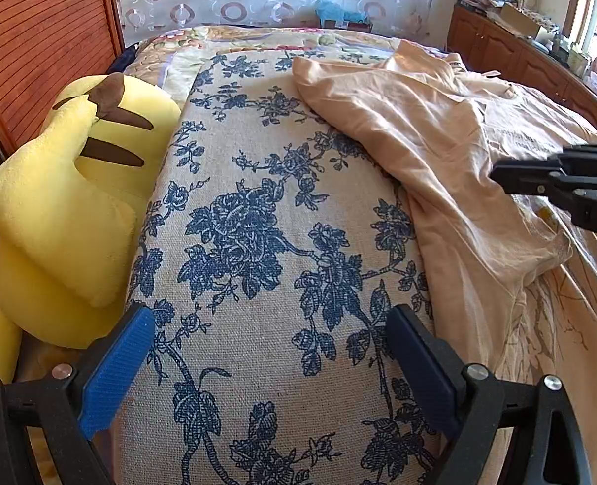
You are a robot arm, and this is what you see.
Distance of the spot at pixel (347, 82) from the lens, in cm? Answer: approx. 20.7 cm
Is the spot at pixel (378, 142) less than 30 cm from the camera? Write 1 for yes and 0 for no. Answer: 1
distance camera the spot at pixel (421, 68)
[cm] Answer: approx. 25.0 cm
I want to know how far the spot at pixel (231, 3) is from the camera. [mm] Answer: approx. 1402 mm
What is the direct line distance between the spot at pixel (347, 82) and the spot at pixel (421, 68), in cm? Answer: approx. 11.0 cm
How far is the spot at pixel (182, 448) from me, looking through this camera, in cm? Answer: approx. 8.4 cm
